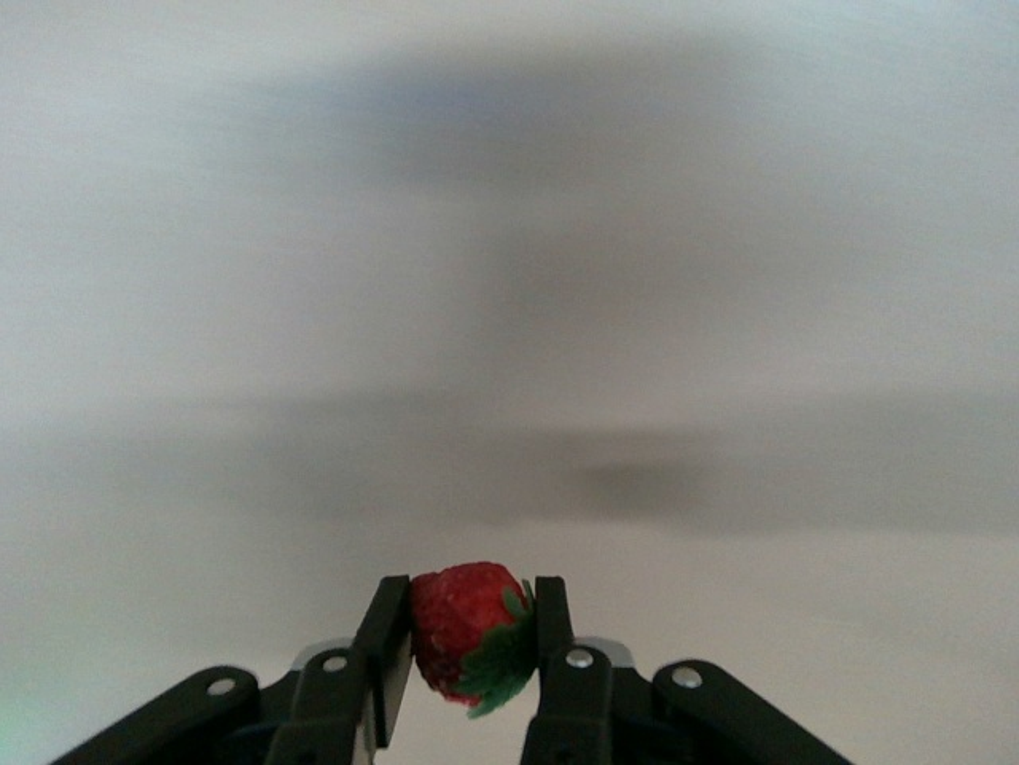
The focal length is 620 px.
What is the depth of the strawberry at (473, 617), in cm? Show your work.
Actual size ~ 3.4 cm
Edges: (471, 563), (477, 716)
Size in pixels = sqrt((477 - 471)**2 + (716 - 563)**2) = 153 px
Depth = focal length * actual size / size in pixels = 620 * 3.4 / 153 = 13.8 cm
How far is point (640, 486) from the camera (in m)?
0.193
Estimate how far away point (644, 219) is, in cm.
15.5
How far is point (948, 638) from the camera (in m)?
0.190
